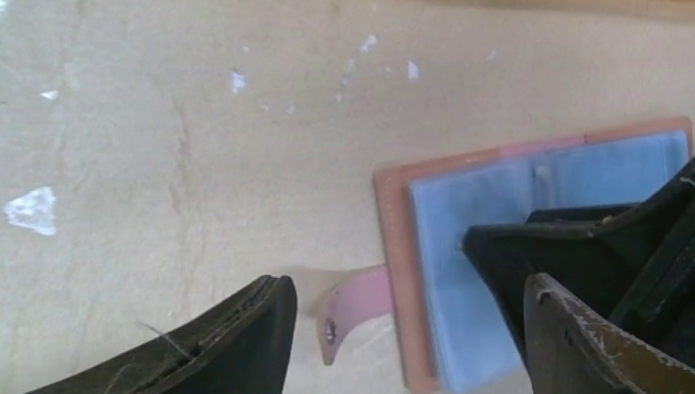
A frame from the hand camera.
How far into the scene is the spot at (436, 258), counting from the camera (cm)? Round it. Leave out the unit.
27
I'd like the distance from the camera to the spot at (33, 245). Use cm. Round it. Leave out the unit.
24
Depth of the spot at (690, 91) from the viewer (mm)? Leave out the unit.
286
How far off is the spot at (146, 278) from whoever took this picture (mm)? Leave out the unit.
246
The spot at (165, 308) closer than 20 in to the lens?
Yes.
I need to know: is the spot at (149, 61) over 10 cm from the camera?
Yes.
